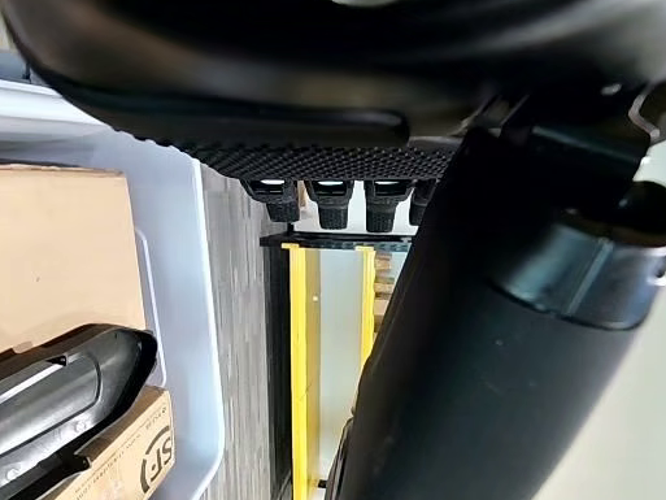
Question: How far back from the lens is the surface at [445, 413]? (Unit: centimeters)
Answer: 5.9 centimeters, roughly.

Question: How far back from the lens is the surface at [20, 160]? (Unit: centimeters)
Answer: 45.3 centimeters, roughly.

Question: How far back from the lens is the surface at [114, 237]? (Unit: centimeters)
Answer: 50.5 centimeters, roughly.

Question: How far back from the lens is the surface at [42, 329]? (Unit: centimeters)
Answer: 42.1 centimeters, roughly.

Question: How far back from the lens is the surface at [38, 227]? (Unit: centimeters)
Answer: 41.5 centimeters, roughly.

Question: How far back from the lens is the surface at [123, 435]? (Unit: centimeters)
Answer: 47.7 centimeters, roughly.

